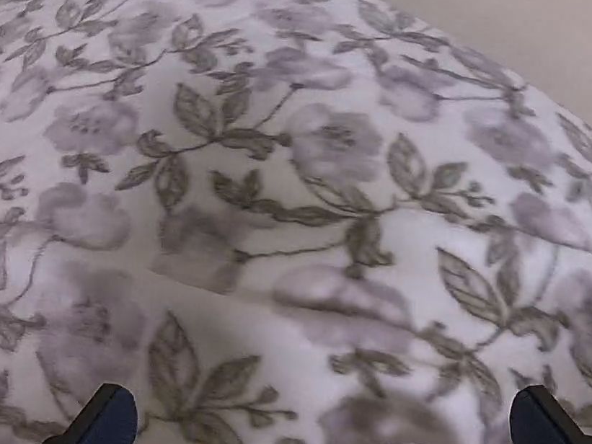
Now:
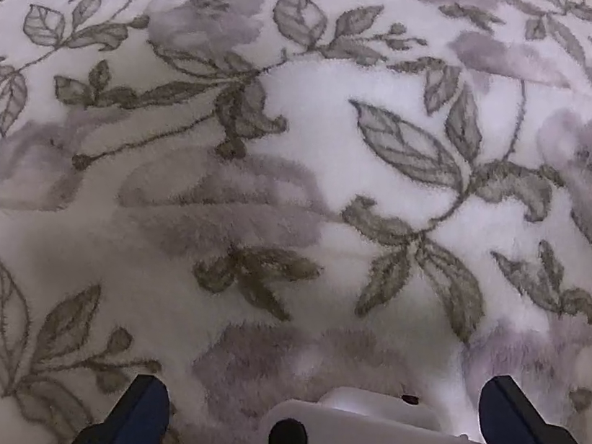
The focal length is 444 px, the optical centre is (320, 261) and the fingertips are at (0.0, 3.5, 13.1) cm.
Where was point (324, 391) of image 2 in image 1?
[403, 443]
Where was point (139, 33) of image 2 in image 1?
[283, 150]
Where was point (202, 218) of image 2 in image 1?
[336, 324]
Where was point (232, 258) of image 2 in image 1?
[356, 355]
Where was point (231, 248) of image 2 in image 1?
[355, 348]
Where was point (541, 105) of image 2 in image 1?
[565, 265]
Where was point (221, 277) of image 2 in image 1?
[346, 365]
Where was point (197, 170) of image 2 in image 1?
[330, 284]
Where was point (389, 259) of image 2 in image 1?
[449, 367]
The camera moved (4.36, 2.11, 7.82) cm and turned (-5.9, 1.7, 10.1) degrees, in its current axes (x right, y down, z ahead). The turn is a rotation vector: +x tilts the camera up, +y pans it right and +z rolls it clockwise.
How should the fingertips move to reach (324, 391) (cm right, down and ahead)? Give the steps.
In image 1: (403, 443)
Lens distortion: too large to triangulate
Depth ≈ 13.0 cm
Right of the camera = (x - centre x) * depth / focal length = (324 - 320) * 13.0 / 444 = 0.1 cm
Down from the camera = (y - centre y) * depth / focal length = (391 - 261) * 13.0 / 444 = 3.8 cm
Offset = (right, down, depth) - fingertips = (0.1, 3.8, 13.0) - (0.0, 3.5, 13.1) = (0.1, 0.3, -0.1) cm
Between the fingers? yes
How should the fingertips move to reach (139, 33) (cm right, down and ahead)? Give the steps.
In image 1: (283, 150)
Lens distortion: too large to triangulate
Depth ≈ 18.4 cm
Right of the camera ≈ -8.9 cm
Down from the camera ≈ -11.2 cm
Offset = (right, down, depth) - fingertips = (-8.9, -11.2, 18.4) - (0.0, 3.5, 13.1) = (-8.9, -14.7, 5.3) cm
Between the fingers? no
